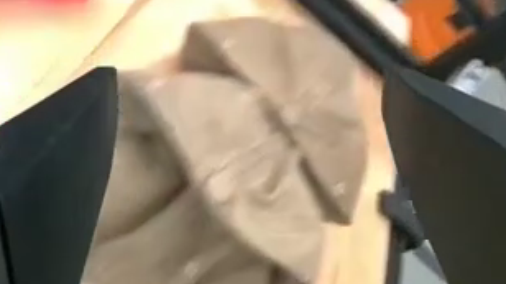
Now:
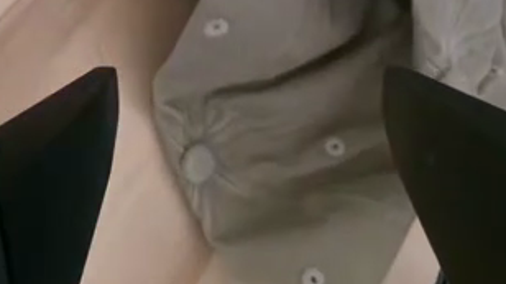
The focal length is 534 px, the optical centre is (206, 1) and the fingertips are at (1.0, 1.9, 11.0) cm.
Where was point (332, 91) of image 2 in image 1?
[177, 226]
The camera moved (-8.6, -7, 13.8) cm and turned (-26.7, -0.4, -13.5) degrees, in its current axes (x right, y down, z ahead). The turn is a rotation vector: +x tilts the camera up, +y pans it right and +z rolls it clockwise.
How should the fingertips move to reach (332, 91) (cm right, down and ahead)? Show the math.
In image 1: (177, 226)
Lens distortion: small
Corrected for the turn = (177, 226) rotated by (26.7, 0.4, 13.5) degrees = (163, -44)
Parallax in x = 163 - 332 = -169 px
Pixels from centre = 163 - 206 = -43 px
Depth = (focal length * move right - pixels from centre * move ahead) / parallax = (534 * (-8.6) - (-43) * 13.8) / (-169) = (-4592.4 - (-593.4)) / (-169) = -3999 / (-169) = 23.7 cm
Right of the camera = (x - centre x) * depth / focal length = (332 - 206) * 23.7 / 534 = 5.6 cm
Down from the camera = (y - centre y) * depth / focal length = (91 - 1) * 23.7 / 534 = 4.0 cm
Offset = (right, down, depth) - fingertips = (5.6, 4.0, 23.7) - (1.0, 1.9, 11.0) = (4.6, 2.1, 12.7) cm
If I closed now, would that point be between the fingertips? no
